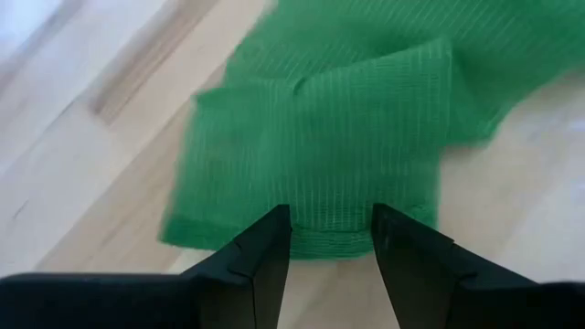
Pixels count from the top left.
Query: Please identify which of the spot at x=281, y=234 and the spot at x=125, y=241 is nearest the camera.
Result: The spot at x=281, y=234.
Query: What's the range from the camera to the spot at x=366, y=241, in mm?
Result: 108 millimeters.
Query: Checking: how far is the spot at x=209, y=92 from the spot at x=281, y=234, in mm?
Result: 72 millimeters.
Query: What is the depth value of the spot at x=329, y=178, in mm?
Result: 108 millimeters.
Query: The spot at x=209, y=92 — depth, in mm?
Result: 124 millimeters.
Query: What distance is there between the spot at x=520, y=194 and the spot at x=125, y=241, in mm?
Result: 158 millimeters.
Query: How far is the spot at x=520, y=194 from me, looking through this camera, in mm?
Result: 110 millimeters.
